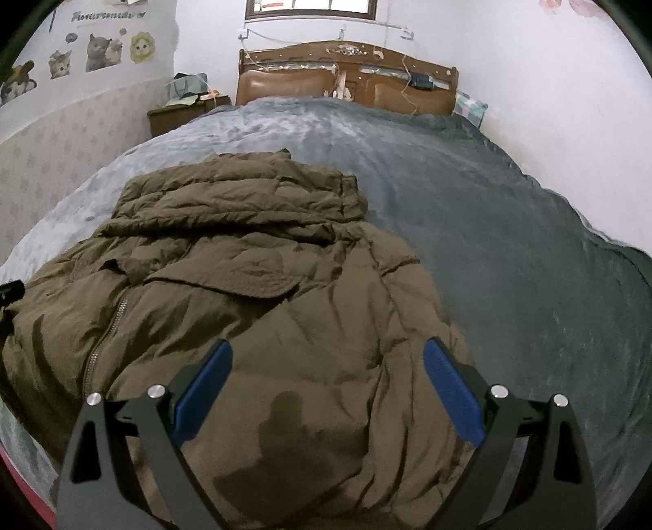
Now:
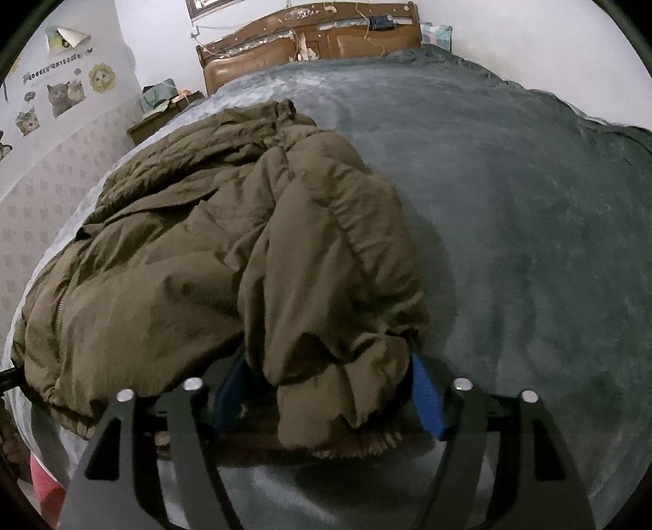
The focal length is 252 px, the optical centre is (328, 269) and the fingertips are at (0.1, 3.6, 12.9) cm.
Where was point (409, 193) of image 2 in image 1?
[458, 325]
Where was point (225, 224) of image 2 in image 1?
[327, 350]
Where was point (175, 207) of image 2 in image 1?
[255, 299]
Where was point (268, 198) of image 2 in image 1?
[374, 338]
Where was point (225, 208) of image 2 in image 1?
[321, 327]
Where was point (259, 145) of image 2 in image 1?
[327, 228]
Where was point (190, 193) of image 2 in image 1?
[266, 278]
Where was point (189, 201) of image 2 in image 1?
[271, 296]
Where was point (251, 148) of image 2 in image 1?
[320, 230]
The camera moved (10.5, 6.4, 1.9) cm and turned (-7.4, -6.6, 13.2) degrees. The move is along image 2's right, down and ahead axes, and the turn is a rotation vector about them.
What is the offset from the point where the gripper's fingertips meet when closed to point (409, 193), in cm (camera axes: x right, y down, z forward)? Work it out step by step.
In image 1: (458, 325)
Lens distortion: too large to triangulate
Depth by eye: about 22.1 cm
Right of the camera: about 7.6 cm
Down from the camera: about -7.2 cm
From the fingertips = (right, down, depth) - fingertips = (7.6, -7.2, 22.1) - (0.1, 3.6, 12.9) = (7.5, -10.8, 9.2) cm
Would the fingertips close on that exact spot? no
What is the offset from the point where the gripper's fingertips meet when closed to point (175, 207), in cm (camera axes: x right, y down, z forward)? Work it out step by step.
In image 1: (255, 299)
Lens distortion: too large to triangulate
Depth by eye: about 19.4 cm
Right of the camera: about -14.0 cm
Down from the camera: about -5.7 cm
From the fingertips = (right, down, depth) - fingertips = (-14.0, -5.7, 19.4) - (0.1, 3.6, 12.9) = (-14.1, -9.3, 6.5) cm
Would the fingertips close on that exact spot? no
